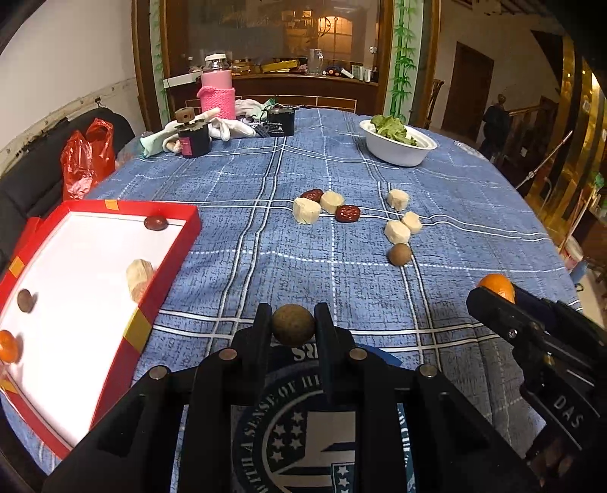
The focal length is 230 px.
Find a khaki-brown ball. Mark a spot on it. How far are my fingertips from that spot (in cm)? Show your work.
Where the fingertips would meet: pixel (291, 309), depth ≈ 13.1 cm
Khaki-brown ball: pixel (293, 325), depth ≈ 10.6 cm
Forward = object depth - fingertip depth = 10.6 - 13.1 = -2.5 cm
Right of the fingertips ≈ 0.1 cm
Down from the fingertips ≈ 0.2 cm
Distance = √(forward² + right² + down²) = √((-2.5)² + 0.1² + 0.2²) = 2.5 cm
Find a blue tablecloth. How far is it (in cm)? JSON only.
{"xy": [235, 243], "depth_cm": 22.1}
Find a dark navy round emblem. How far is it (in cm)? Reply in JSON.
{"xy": [315, 429], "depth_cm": 11.2}
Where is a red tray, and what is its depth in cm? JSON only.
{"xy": [167, 266], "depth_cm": 17.4}
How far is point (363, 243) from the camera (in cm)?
23.0
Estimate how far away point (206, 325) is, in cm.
16.1
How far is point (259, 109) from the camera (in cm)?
51.1
